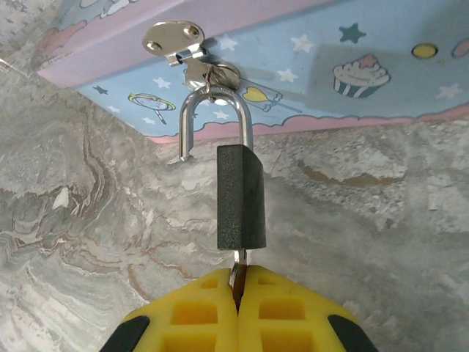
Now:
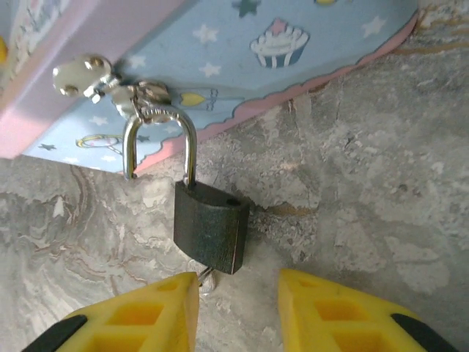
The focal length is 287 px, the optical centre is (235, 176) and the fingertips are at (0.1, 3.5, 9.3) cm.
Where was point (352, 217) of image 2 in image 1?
[445, 182]
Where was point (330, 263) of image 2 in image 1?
[424, 227]
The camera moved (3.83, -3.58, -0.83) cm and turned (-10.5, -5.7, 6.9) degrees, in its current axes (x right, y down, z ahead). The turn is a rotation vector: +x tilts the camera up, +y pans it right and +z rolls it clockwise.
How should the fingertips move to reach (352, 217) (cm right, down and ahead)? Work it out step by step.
Match in image 1: (445, 182)
Lens distortion: small
With the camera's turn undone = (445, 182) rotated by (10.5, 5.7, -6.9) degrees = (494, 97)
Parallax in x = 494 - 352 = 142 px
Pixels from centre = 494 - 235 = 259 px
Depth = (focal length * move right - pixels from centre * move ahead) / parallax = (287 * 3.83 - 259 * (-0.83)) / 142 = (1099.21 - (-214.97)) / 142 = 1314.18 / 142 = 9.3 cm
Right of the camera = (x - centre x) * depth / focal length = (352 - 235) * 9.3 / 287 = 3.8 cm
Down from the camera = (y - centre y) * depth / focal length = (217 - 176) * 9.3 / 287 = 1.3 cm
From the fingertips = (right, down, depth) - fingertips = (3.8, 1.3, 9.3) - (0.1, 3.5, 9.3) = (3.7, -2.2, 0.0) cm
Would the fingertips close on that exact spot? no
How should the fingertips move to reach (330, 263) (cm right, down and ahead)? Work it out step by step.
Match in image 1: (424, 227)
Lens distortion: small
With the camera's turn undone = (424, 227) rotated by (10.5, 5.7, -6.9) degrees = (468, 149)
Parallax in x = 468 - 330 = 138 px
Pixels from centre = 468 - 235 = 233 px
Depth = (focal length * move right - pixels from centre * move ahead) / parallax = (287 * 3.83 - 233 * (-0.83)) / 138 = (1099.21 - (-193.39)) / 138 = 1292.6 / 138 = 9.4 cm
Right of the camera = (x - centre x) * depth / focal length = (330 - 235) * 9.4 / 287 = 3.1 cm
Down from the camera = (y - centre y) * depth / focal length = (263 - 176) * 9.4 / 287 = 2.8 cm
From the fingertips = (right, down, depth) - fingertips = (3.1, 2.8, 9.4) - (0.1, 3.5, 9.3) = (3.0, -0.7, 0.1) cm
Would the fingertips close on that exact spot? maybe
